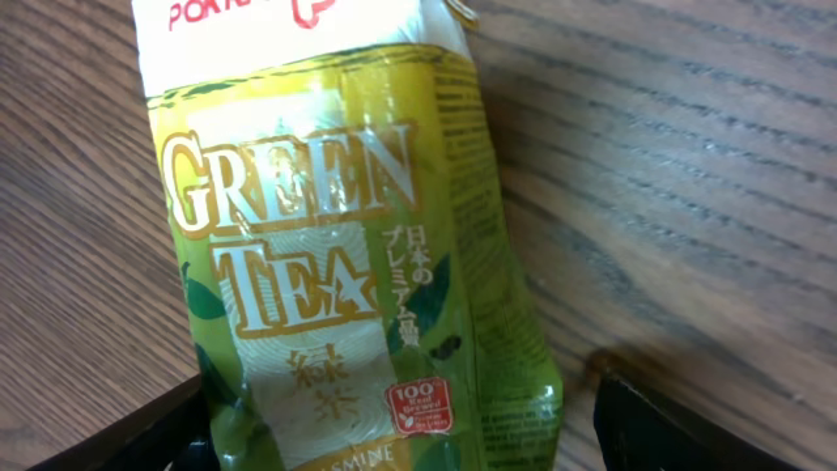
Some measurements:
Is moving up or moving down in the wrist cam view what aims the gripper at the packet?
up
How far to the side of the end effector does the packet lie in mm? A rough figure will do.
left 6
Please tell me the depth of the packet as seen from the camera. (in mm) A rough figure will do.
69
